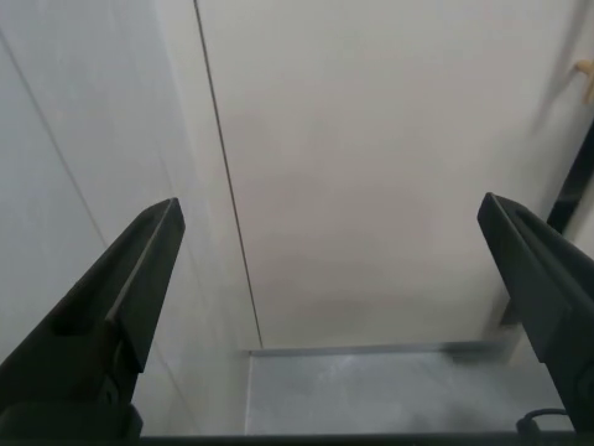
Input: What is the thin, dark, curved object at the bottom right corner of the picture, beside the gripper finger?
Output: Apparently a piece of black cable
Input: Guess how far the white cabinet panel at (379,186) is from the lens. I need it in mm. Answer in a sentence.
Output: The scene depth at the white cabinet panel at (379,186) is 499 millimetres.
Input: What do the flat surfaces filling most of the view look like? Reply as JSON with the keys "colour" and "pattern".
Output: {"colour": "off-white and pale grey", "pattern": "plain"}
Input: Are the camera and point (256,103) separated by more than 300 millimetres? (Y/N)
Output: Y
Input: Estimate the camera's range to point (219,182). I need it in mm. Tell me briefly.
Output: From the lens, point (219,182) is about 499 millimetres away.
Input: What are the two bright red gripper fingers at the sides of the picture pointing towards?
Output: The fingers are black, not red; they point towards the pale panel.
